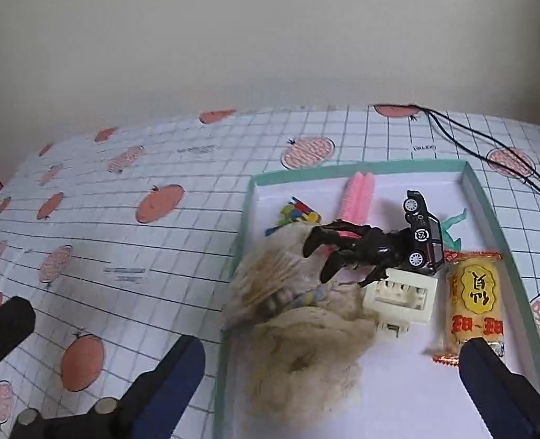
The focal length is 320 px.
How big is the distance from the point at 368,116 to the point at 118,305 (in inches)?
15.72

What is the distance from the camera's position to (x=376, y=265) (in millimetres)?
226

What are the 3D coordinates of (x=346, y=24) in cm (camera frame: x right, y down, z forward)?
(10.0, -29.4, 41.1)

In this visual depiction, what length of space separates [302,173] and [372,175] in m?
0.071

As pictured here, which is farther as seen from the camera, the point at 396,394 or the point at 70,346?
the point at 70,346

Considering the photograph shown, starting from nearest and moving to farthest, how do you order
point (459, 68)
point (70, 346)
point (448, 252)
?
point (448, 252), point (70, 346), point (459, 68)

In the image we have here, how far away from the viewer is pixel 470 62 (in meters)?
0.376

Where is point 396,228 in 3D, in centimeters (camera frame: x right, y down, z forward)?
(11.7, 0.7, 28.4)

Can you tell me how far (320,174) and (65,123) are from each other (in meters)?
0.764

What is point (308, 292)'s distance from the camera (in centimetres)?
22.6

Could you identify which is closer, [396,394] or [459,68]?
[396,394]

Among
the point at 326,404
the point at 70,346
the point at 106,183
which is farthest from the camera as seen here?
the point at 106,183

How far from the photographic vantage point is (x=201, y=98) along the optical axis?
1.846 ft

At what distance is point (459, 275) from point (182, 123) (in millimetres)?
496

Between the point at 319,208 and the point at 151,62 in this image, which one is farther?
the point at 151,62

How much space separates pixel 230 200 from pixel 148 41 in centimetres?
40.1

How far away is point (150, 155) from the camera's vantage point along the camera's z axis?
1.632 ft

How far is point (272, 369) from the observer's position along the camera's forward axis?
0.195m

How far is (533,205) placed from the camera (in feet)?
0.859

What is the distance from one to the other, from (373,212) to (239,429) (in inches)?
9.03

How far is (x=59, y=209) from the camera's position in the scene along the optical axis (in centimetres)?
48.4

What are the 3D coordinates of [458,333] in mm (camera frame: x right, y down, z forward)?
(126, 77, 182)

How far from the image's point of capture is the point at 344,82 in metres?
0.470
